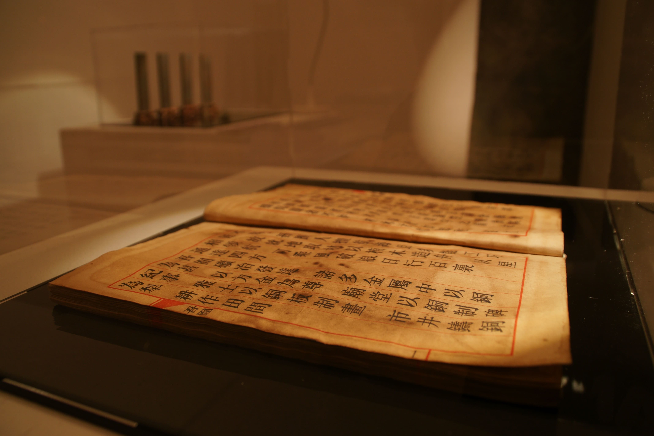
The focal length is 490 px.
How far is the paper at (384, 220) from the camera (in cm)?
43.6
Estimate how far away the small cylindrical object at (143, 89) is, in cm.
144.9
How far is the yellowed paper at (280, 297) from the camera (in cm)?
31.6
